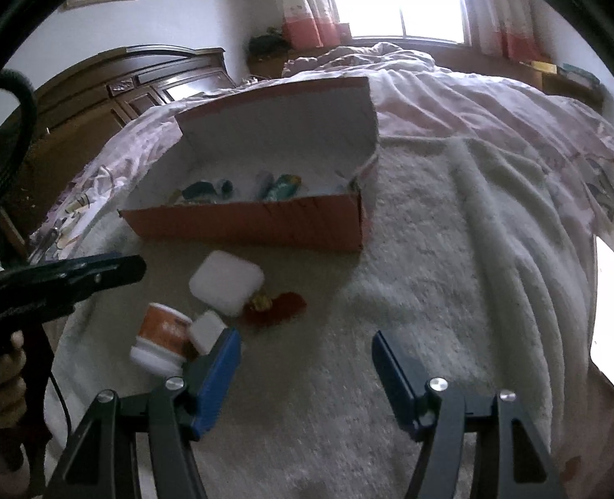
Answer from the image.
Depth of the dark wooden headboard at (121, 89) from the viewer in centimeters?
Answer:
about 83.6 cm
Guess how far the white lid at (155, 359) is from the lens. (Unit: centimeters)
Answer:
about 12.7 cm
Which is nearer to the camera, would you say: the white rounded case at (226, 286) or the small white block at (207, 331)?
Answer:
the small white block
